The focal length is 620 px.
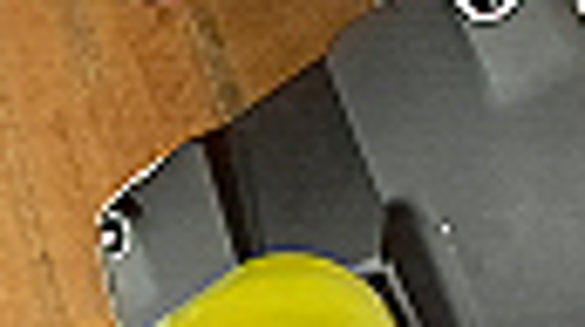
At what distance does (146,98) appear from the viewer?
45.06 inches

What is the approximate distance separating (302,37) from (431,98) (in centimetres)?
45.1

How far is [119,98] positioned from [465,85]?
32.43 inches

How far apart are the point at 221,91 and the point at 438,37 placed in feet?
1.86

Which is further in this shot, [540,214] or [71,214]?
[71,214]

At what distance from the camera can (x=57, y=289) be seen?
1320 mm

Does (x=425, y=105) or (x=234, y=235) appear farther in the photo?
(x=234, y=235)

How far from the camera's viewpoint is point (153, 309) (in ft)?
2.44

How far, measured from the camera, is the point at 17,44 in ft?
4.47

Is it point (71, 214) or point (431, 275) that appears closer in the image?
point (431, 275)

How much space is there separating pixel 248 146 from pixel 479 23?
12.47 inches

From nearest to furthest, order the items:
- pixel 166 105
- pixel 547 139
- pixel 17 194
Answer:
1. pixel 547 139
2. pixel 166 105
3. pixel 17 194

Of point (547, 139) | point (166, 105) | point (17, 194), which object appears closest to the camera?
point (547, 139)

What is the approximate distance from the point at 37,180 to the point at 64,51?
0.940ft

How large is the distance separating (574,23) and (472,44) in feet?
0.27

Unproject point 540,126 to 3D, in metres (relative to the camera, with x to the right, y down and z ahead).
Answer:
(0.196, -0.030, 0.474)

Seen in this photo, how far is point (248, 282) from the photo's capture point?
0.17 m

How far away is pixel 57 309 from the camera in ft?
4.34

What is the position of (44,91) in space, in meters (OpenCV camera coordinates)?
(-0.516, -0.149, 1.314)

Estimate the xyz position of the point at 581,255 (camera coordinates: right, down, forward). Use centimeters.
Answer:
(22.0, 7.0, 45.5)

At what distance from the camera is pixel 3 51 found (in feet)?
4.56

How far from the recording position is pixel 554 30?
18.42 inches

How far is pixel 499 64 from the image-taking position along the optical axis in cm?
49.5
